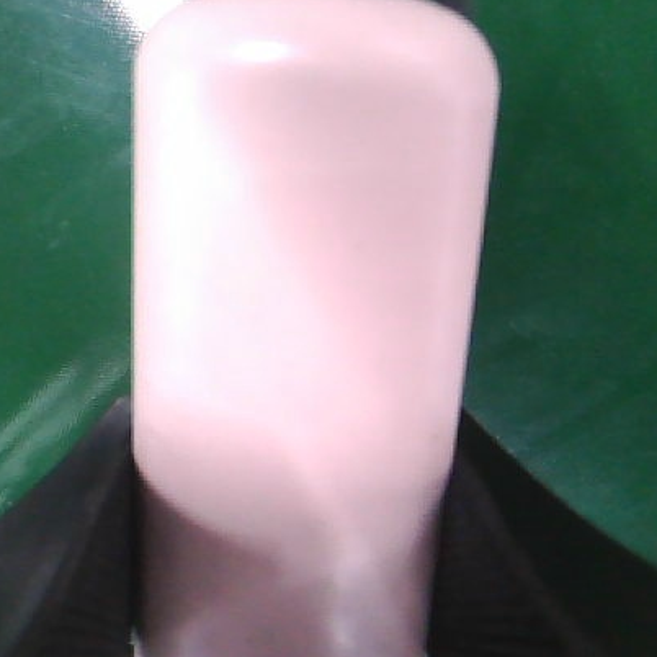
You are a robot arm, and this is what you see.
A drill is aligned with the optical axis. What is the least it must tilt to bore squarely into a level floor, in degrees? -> 23
